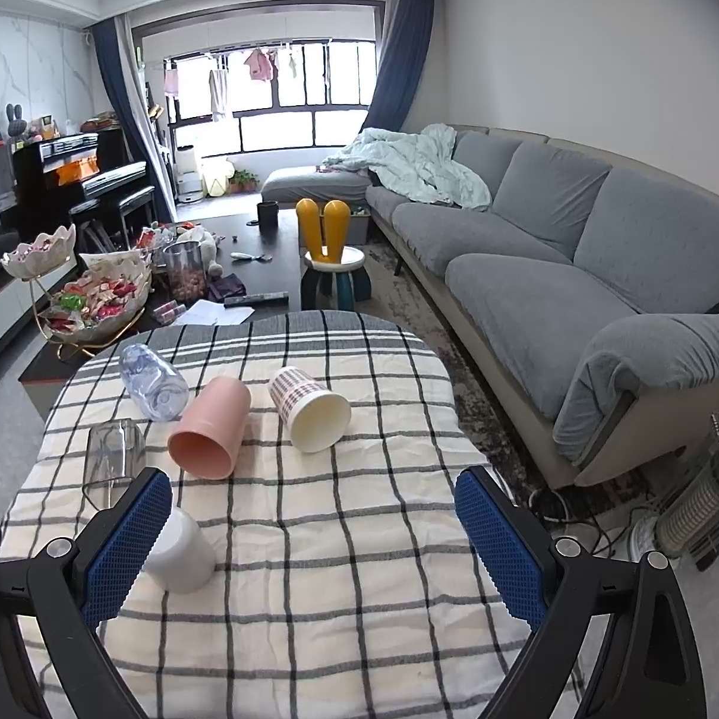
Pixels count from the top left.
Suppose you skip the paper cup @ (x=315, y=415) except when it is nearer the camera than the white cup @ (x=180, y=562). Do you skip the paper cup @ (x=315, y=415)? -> Yes
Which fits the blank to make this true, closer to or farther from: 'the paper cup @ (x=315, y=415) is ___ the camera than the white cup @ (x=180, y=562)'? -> Farther from
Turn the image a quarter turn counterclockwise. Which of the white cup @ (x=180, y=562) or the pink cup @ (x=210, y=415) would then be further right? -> The white cup
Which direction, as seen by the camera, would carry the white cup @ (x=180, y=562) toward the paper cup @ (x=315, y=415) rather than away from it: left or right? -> Right
